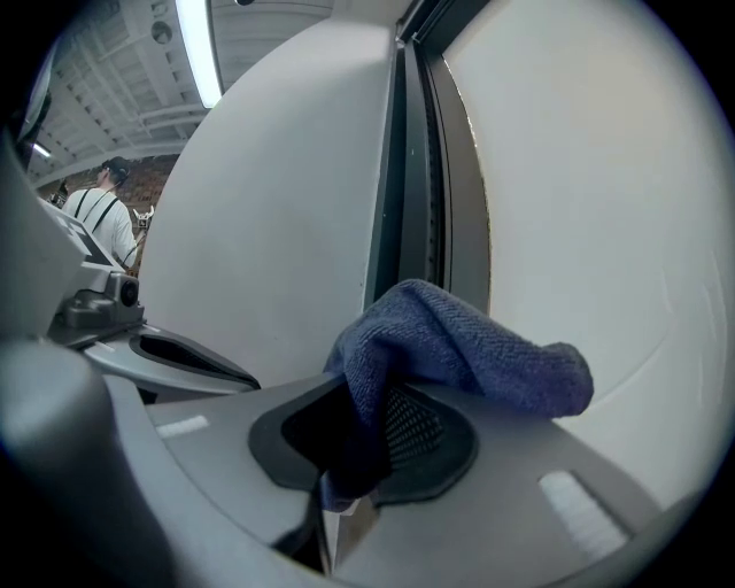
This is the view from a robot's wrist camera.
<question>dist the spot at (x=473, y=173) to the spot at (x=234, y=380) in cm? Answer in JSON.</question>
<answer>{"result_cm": 27.4}</answer>
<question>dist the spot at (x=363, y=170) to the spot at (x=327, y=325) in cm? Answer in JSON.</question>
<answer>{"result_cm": 20.5}</answer>
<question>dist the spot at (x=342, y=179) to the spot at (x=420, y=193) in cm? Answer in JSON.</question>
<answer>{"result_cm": 11.7}</answer>
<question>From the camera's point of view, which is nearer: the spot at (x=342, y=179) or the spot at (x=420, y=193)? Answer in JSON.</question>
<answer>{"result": "spot at (x=420, y=193)"}</answer>
